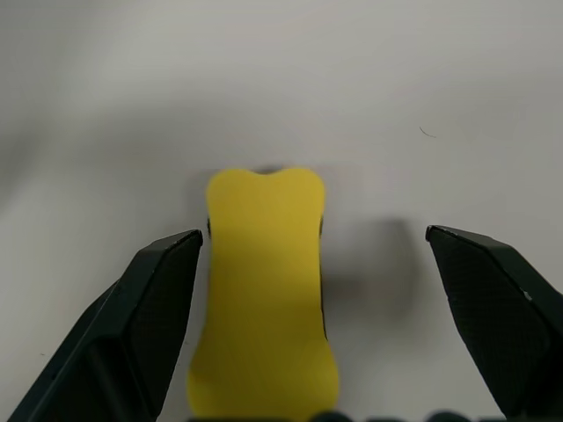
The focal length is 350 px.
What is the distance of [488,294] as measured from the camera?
0.242 ft

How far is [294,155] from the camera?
118 millimetres

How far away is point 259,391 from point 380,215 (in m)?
0.064

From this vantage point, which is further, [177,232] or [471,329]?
[177,232]

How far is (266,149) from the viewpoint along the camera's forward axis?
0.119 metres

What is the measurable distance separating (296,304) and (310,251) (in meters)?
0.015

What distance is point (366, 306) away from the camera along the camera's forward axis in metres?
0.104

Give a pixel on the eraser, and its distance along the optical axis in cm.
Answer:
[262, 291], 9.0 cm

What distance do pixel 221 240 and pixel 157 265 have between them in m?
0.026

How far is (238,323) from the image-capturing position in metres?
0.088

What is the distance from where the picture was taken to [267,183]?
0.326 feet

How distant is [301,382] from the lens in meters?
0.082

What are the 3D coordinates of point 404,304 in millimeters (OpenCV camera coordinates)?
(38, 28, 103)

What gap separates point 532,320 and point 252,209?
67 millimetres

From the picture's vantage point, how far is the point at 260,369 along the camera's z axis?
0.084 meters

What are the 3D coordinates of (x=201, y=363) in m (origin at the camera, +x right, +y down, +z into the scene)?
(-0.018, 0.037, 0.085)
